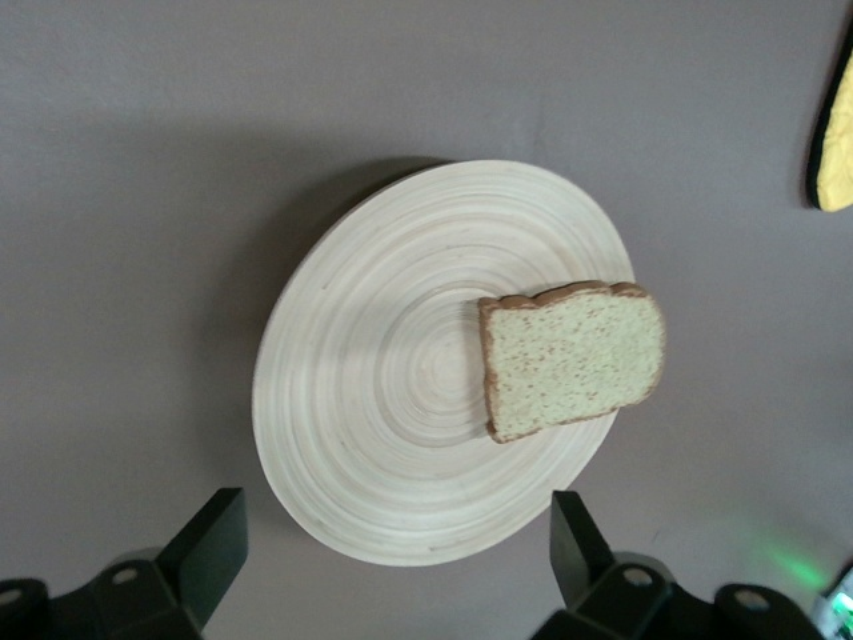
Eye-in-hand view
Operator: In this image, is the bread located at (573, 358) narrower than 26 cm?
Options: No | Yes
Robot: Yes
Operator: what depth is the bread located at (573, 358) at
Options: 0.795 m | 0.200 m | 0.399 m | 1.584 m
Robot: 0.399 m
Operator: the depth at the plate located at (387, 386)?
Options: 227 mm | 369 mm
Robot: 369 mm
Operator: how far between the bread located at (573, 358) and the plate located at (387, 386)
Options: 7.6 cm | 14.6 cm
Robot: 14.6 cm
